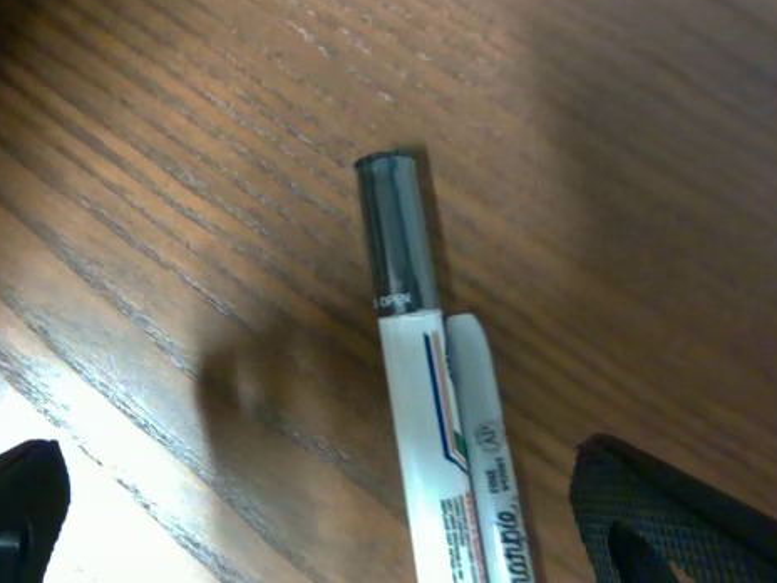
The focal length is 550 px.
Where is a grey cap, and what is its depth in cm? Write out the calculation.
Location: (394, 215)
Endpoints: (386, 153), (407, 312)
Apparent size = √((407 - 386)² + (312 - 153)²) = 160 px
Actual size ≈ 3.8 cm
Depth = focal length · actual size / apparent size = 550 · 3.8 / 160 = 13.1 cm
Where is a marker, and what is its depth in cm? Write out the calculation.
Location: (431, 443)
Endpoints: (388, 374), (446, 365)
Apparent size = √((446 - 388)² + (374 - 365)²) = 59 px
Actual size ≈ 1.3 cm
Depth = focal length · actual size / apparent size = 550 · 1.3 / 59 = 12.1 cm
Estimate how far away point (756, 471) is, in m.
0.135
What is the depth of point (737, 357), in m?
0.137
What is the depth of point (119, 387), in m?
0.137
